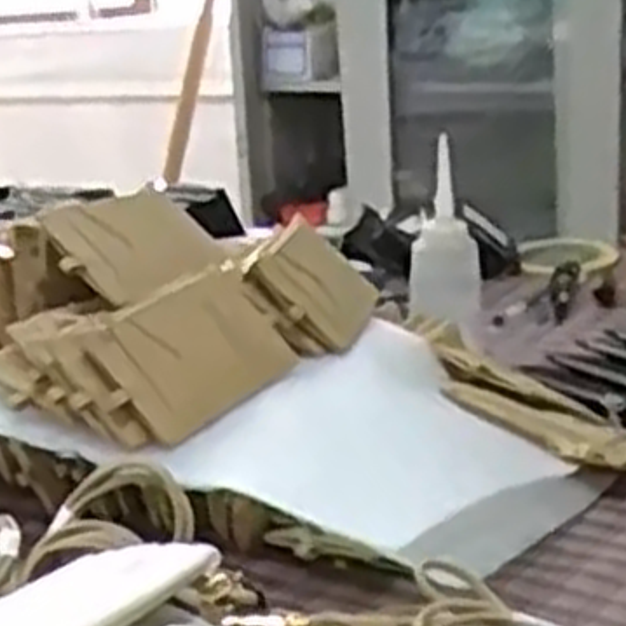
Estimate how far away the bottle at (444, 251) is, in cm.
93.8
